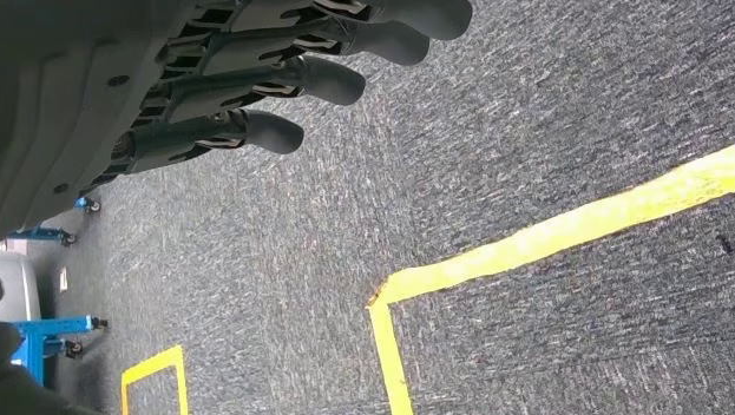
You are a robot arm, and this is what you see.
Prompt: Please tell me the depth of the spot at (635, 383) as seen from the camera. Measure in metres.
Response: 0.422 metres

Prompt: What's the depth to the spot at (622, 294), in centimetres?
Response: 43.4 centimetres

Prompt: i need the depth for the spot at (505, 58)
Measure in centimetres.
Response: 52.9 centimetres

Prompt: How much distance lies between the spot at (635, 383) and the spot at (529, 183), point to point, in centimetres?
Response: 19.3 centimetres

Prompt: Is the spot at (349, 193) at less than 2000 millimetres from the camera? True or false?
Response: True

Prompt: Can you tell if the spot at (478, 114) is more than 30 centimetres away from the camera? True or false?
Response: True

